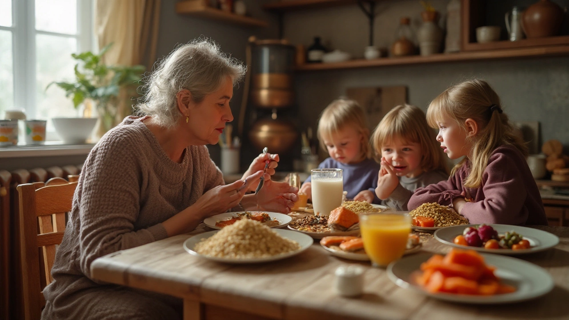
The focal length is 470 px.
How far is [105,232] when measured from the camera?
1266 millimetres

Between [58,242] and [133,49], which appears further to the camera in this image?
[133,49]

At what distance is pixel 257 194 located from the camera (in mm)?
1824

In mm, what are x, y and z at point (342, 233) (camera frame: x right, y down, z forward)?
(157, 198, 1279)

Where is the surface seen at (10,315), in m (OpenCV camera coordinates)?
(-1.40, 0.80, 2.42)

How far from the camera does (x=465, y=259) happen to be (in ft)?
2.83

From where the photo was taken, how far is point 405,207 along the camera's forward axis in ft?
6.48

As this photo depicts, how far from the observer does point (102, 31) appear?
2936 mm

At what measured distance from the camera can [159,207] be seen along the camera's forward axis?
1503 mm

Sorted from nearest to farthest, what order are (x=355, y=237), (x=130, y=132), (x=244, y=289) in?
(x=244, y=289) → (x=355, y=237) → (x=130, y=132)

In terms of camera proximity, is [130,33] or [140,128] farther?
[130,33]

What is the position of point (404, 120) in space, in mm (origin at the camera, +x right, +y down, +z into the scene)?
(550, -180, 2162)

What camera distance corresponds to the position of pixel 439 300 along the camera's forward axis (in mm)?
854

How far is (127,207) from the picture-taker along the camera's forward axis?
1.34 m

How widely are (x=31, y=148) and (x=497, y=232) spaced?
227cm

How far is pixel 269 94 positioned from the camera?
12.0ft

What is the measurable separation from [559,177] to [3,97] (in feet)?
10.8

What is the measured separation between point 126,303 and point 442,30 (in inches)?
114

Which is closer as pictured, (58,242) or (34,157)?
(58,242)

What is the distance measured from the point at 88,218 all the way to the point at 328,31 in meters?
3.11

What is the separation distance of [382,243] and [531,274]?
293 mm

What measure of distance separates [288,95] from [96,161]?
2.49 metres

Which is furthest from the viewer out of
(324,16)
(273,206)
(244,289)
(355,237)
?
(324,16)
